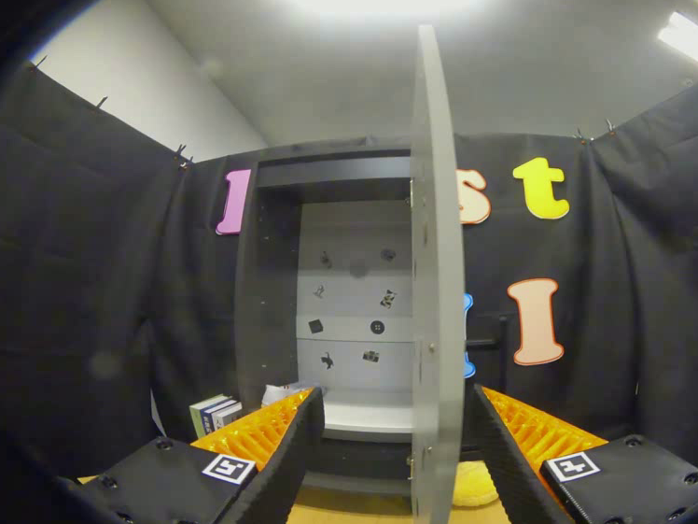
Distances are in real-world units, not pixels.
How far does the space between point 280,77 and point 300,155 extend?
75.00 inches

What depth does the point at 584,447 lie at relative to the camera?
0.196 feet

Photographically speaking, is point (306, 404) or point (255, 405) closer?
point (306, 404)

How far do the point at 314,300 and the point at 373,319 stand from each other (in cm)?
17.6

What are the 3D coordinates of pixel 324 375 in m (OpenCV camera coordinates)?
(-0.078, 0.354, 0.785)

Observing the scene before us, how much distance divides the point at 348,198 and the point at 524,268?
0.568 meters

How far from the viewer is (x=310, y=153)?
63.3 cm

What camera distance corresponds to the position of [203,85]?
1682 mm

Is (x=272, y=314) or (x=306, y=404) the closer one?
(x=306, y=404)

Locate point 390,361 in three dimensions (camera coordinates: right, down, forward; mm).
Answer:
(103, 304, 768)

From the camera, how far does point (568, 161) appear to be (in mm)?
805

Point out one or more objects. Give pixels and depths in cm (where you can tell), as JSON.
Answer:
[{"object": "shoe cabinet", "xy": [320, 296], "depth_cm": 84.8}, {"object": "cabinet door", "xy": [438, 296]}]

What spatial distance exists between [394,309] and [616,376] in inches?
29.71

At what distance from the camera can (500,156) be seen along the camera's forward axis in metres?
0.885

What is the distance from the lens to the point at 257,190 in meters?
0.646

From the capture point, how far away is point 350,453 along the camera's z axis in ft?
2.125

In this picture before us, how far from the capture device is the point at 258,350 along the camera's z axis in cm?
60.6

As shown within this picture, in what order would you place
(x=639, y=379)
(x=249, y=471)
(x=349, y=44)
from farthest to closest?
(x=349, y=44)
(x=639, y=379)
(x=249, y=471)
